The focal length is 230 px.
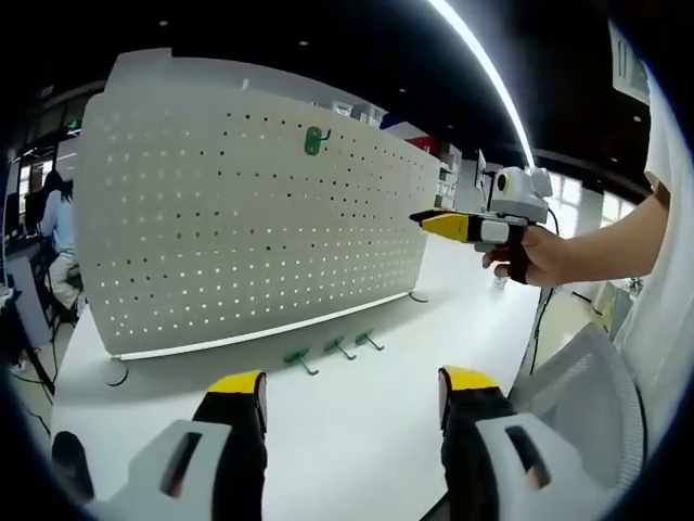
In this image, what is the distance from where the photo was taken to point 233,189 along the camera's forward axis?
255 mm

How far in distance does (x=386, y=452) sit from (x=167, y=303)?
0.33 meters

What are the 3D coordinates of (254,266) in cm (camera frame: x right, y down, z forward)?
(-13.9, 0.1, 31.2)

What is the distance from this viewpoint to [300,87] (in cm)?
232.6

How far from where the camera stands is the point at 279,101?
0.24m

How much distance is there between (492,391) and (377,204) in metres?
0.39

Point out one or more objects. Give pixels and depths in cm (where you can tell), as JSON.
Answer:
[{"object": "white pegboard mounting plate", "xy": [249, 206], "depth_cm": 27.8}, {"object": "seated person", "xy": [54, 217]}, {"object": "white table", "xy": [358, 434], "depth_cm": 21.4}, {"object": "grey mesh chair", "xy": [586, 369]}]

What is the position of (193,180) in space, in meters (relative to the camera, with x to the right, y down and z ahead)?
(-0.190, -0.103, 0.216)

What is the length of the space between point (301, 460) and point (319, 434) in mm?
42

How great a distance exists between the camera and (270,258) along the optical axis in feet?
1.07

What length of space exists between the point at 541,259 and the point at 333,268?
1.096 ft

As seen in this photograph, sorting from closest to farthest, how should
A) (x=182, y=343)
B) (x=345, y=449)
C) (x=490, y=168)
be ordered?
(x=345, y=449) < (x=182, y=343) < (x=490, y=168)

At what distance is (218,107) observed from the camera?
0.20 meters

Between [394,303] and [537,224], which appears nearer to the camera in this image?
[537,224]

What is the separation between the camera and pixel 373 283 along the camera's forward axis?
50.3 centimetres

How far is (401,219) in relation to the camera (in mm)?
492

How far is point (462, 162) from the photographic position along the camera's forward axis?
479.1 cm

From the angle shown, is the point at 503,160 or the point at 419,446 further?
the point at 503,160
